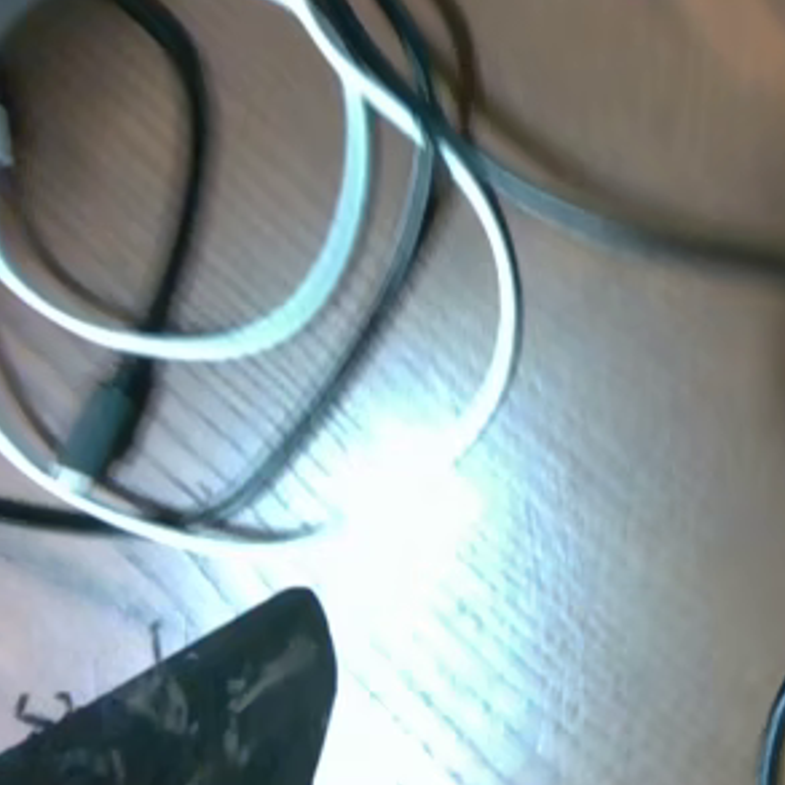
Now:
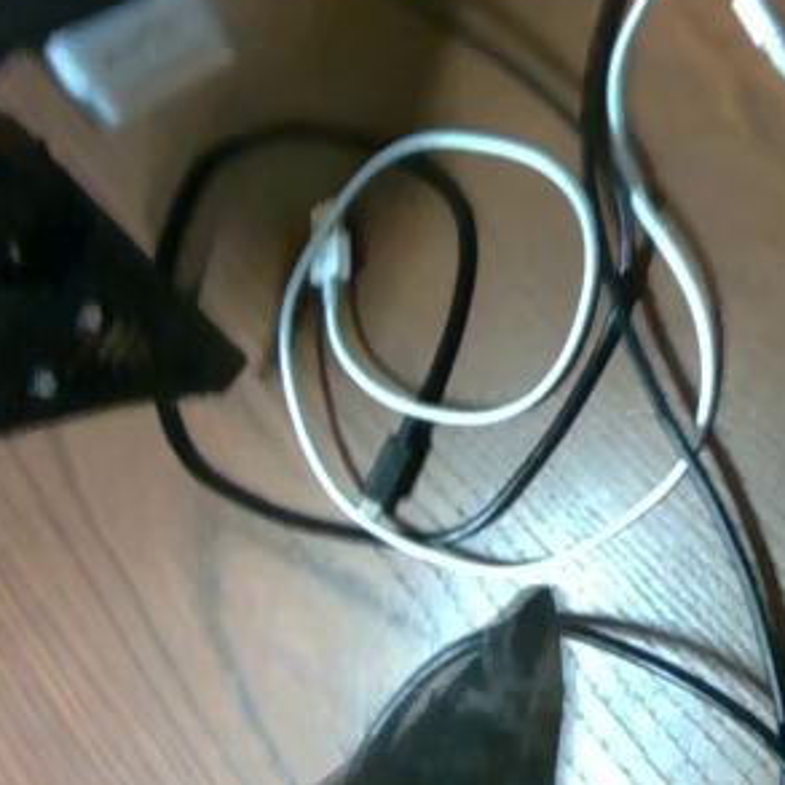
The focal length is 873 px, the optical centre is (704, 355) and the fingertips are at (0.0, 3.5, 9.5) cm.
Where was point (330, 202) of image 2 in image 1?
out of view
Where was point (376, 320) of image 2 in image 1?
[64, 216]
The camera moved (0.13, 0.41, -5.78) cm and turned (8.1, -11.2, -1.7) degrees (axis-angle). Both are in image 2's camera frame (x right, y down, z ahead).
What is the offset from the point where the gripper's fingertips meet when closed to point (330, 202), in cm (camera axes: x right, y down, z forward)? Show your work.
In image 1: out of view, so can't triangulate
Estimated depth ≈ 29.5 cm
Right of the camera = (x − centre x) × depth / focal length = (330 − 704) × 29.5 / 873 = -12.6 cm
Down from the camera = (y − centre y) × depth / focal length = (202 − 355) × 29.5 / 873 = -5.2 cm
Offset = (right, down, depth) − fingertips = (-12.6, -5.2, 29.5) − (0.0, 3.5, 9.5) = (-12.6, -8.7, 20.0) cm
Would the fingertips close on that exact spot? no
